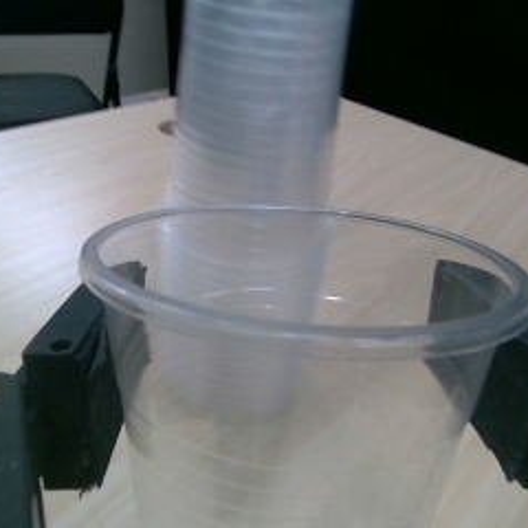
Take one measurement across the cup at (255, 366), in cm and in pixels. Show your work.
Physical size ≈ 5.5 cm
Endpoints: (115, 366), (487, 366)
Size in pixels = 487 - 115 = 372 px
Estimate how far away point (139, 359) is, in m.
0.068
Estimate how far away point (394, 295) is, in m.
0.112
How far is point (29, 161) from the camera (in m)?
0.408
